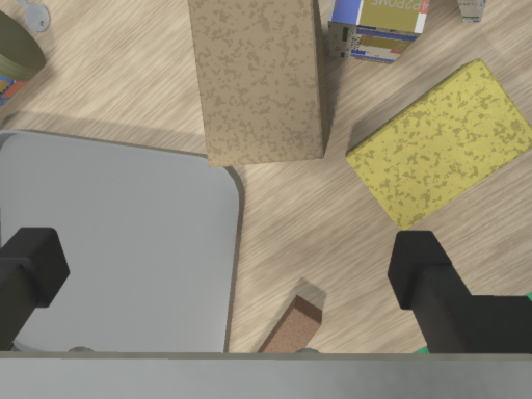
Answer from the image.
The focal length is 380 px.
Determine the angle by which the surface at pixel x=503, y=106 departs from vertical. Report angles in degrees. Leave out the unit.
90
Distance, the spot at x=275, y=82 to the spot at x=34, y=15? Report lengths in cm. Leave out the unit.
28.0
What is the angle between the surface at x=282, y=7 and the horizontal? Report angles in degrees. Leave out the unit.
0
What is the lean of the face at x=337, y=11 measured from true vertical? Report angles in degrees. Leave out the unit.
90
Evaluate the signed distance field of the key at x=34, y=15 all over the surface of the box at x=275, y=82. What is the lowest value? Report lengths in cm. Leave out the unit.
17.6
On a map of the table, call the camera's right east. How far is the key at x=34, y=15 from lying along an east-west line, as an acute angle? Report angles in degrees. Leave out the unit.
28
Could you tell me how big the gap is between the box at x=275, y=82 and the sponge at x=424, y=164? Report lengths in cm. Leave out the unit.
1.6
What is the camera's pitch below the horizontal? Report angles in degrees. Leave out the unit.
75
